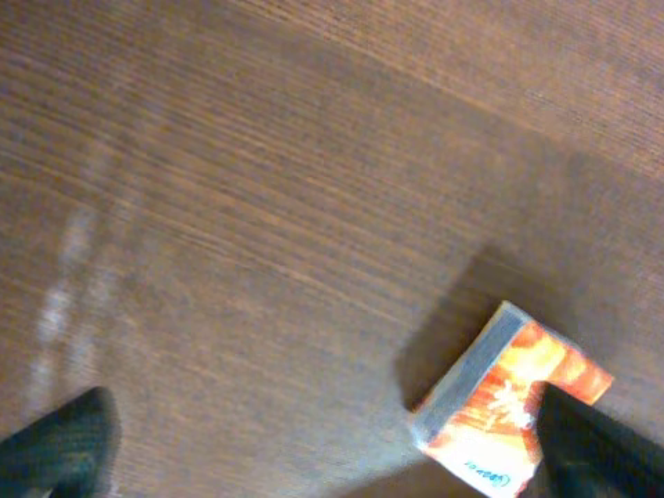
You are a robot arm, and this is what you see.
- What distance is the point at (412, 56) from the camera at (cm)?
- 19.5 centimeters, roughly.
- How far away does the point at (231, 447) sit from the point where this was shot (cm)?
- Estimated at 22.0 centimeters.
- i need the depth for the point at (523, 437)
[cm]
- Its depth is about 19.0 centimeters.
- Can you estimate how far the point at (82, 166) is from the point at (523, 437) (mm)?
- My estimate is 225 millimeters.
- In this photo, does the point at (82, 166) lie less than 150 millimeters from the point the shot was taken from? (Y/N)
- N
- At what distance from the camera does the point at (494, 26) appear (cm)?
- Around 19.4 centimeters.
